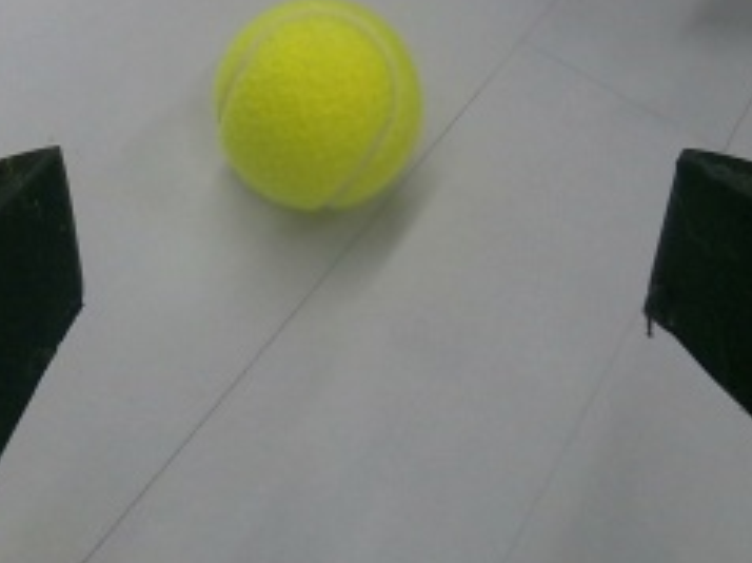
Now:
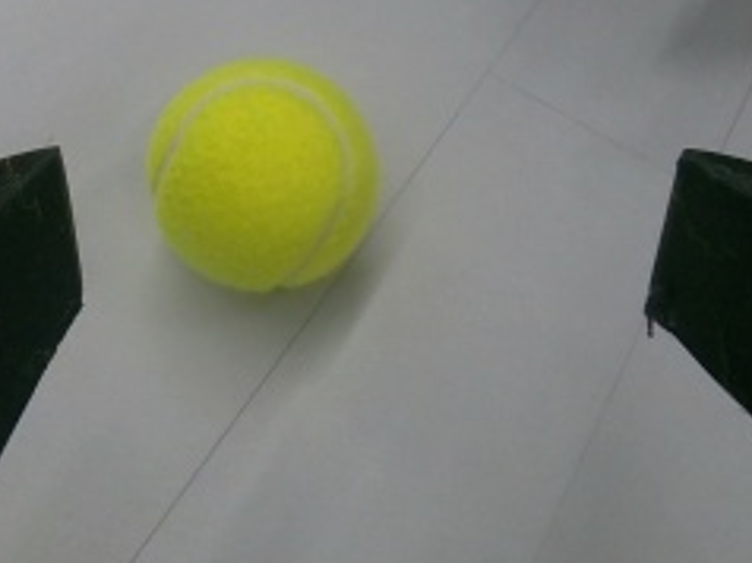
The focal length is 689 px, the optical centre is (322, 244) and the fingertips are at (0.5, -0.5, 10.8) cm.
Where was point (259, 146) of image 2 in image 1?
[319, 64]
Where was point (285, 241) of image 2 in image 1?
[339, 151]
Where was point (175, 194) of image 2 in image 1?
[242, 108]
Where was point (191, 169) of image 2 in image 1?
[258, 83]
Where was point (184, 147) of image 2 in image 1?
[253, 64]
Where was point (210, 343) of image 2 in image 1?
[260, 259]
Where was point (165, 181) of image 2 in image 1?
[233, 97]
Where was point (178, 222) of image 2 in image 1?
[242, 134]
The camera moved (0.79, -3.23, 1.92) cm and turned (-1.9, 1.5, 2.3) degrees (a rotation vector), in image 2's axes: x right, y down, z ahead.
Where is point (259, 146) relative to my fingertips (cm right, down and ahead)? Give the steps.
In image 1: (319, 64)
Lens distortion: small
Without the rotation = (319, 64) rotated by (1.9, -1.5, -2.3) degrees = (293, 40)
Disparity in y = 40 - 146 = -106 px
Pixels from centre = 40 - 244 = -204 px
Depth = (focal length * move down - pixels from centre * move ahead) / disparity = (689 * (-3.23) - (-204) * 1.92) / (-106) = (-2225.47 - (-391.68)) / (-106) = -1833.79 / (-106) = 17.3 cm
Right of the camera = (x - centre x) * depth / focal length = (259 - 322) * 17.3 / 689 = -1.6 cm
Down from the camera = (y - centre y) * depth / focal length = (146 - 244) * 17.3 / 689 = -2.5 cm
From the fingertips = (right, down, depth) - fingertips = (-1.6, -2.5, 17.3) - (0.5, -0.5, 10.8) = (-2.1, -2.0, 6.5) cm
Between the fingers? no
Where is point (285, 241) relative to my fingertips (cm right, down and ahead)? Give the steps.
In image 1: (339, 151)
Lens distortion: small
Without the rotation = (339, 151) rotated by (1.9, -1.5, -2.3) degrees = (317, 127)
Disparity in y = 127 - 241 = -114 px
Pixels from centre = 127 - 244 = -117 px
Depth = (focal length * move down - pixels from centre * move ahead) / disparity = (689 * (-3.23) - (-117) * 1.92) / (-114) = (-2225.47 - (-224.64)) / (-114) = -2000.83 / (-114) = 17.6 cm
Right of the camera = (x - centre x) * depth / focal length = (285 - 322) * 17.6 / 689 = -0.9 cm
Down from the camera = (y - centre y) * depth / focal length = (241 - 244) * 17.6 / 689 = -0.1 cm
From the fingertips = (right, down, depth) - fingertips = (-0.9, -0.1, 17.6) - (0.5, -0.5, 10.8) = (-1.4, 0.4, 6.8) cm
Between the fingers? no
